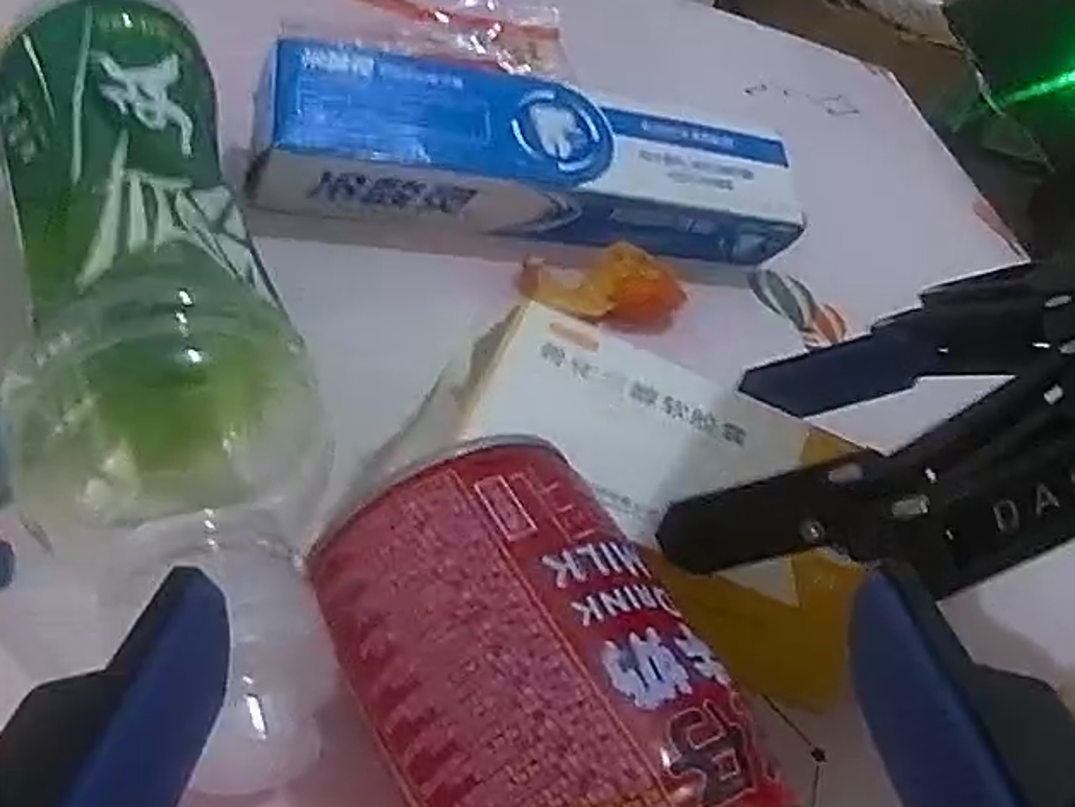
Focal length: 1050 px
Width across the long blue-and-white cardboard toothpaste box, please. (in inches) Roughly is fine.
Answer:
2 in
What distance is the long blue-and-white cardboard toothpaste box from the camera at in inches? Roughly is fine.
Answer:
13 in
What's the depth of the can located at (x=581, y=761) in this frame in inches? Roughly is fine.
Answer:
6 in
